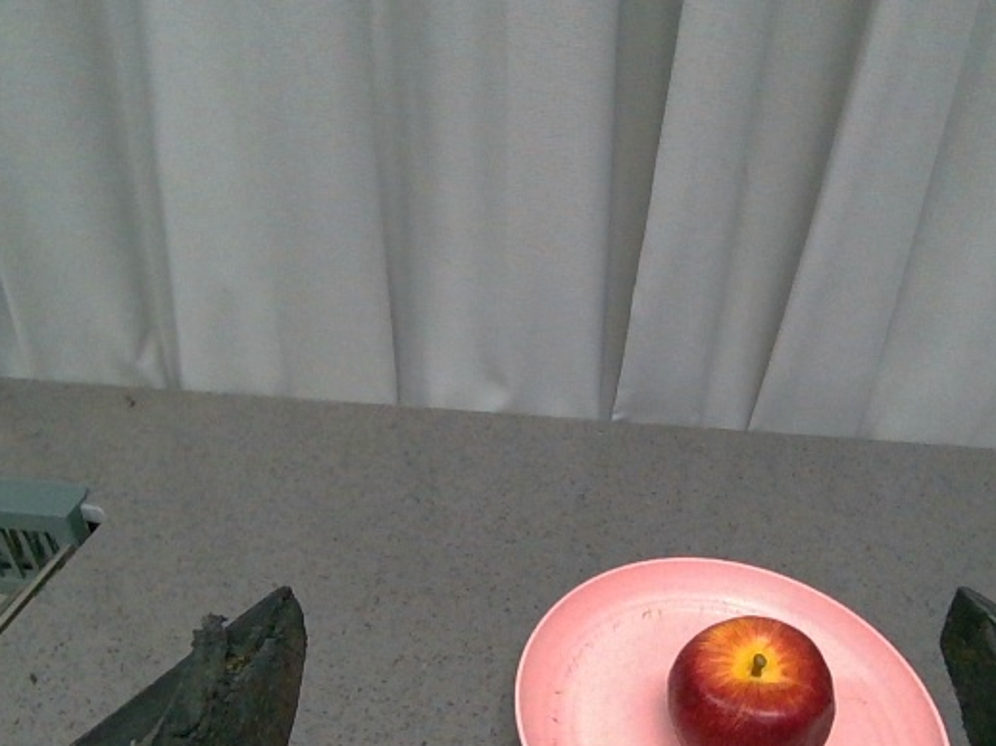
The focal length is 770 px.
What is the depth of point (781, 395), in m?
0.687
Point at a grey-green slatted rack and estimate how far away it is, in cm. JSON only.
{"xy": [0, 533], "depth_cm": 57.6}
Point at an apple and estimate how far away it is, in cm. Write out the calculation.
Position in the image: (748, 691)
Edge pixels: (677, 736), (823, 663)
Size in the image = √((823 - 677)² + (736 - 663)²) = 163 px
Actual size ≈ 7.9 cm
Depth = focal length · actual size / size in the image = 770 · 7.9 / 163 = 37.3 cm
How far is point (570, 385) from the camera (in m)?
0.696
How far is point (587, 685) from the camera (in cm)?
43.9
